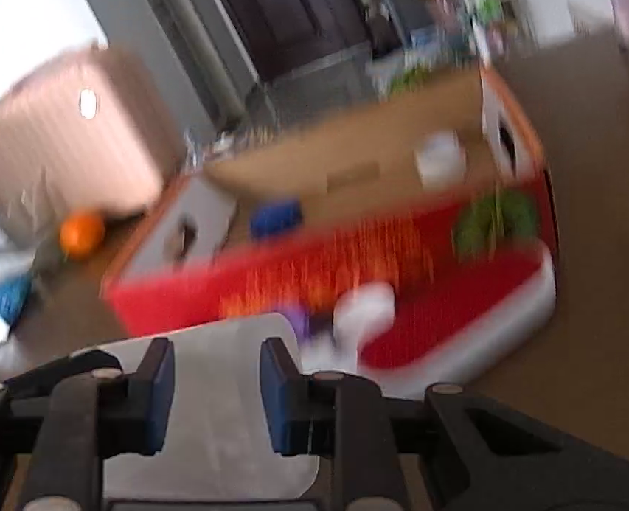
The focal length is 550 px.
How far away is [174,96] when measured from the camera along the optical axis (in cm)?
333.7

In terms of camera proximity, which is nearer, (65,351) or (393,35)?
(65,351)

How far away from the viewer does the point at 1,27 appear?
101.75 inches

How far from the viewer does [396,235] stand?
0.331 metres

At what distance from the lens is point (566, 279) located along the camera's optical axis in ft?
1.033

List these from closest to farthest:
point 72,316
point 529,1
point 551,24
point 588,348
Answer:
1. point 588,348
2. point 72,316
3. point 551,24
4. point 529,1

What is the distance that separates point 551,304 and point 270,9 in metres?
4.824

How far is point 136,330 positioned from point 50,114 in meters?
0.413

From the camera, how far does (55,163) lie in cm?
69.9

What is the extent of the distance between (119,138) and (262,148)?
0.241 m

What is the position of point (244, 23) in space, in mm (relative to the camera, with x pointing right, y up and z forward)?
(-587, 2094, 4634)

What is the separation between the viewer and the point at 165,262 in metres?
0.461

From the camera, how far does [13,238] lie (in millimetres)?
697

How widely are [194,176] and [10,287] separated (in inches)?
11.01

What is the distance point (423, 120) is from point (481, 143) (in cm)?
6.0

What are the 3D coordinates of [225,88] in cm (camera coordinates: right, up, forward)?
(-67.9, 130.5, 412.2)

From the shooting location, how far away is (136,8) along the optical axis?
3113 millimetres

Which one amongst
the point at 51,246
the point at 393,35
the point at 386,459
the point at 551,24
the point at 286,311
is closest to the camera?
the point at 386,459

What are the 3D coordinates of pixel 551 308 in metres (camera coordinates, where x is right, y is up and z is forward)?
(0.140, -0.032, 0.300)

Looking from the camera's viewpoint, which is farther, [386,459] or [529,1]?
[529,1]

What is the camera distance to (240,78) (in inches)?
178.80

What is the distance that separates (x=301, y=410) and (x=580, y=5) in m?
1.600

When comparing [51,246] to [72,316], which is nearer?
[72,316]
